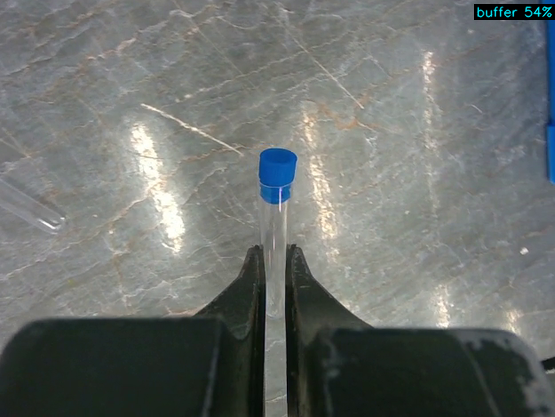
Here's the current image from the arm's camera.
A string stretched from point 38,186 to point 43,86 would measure 6.1 centimeters.
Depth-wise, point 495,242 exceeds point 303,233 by 4.1 centimeters.
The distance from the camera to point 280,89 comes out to 22.5 centimeters.
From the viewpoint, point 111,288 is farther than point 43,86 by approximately 4.9 centimeters.
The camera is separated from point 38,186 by 21.6 centimeters.
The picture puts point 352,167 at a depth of 25.3 centimeters.
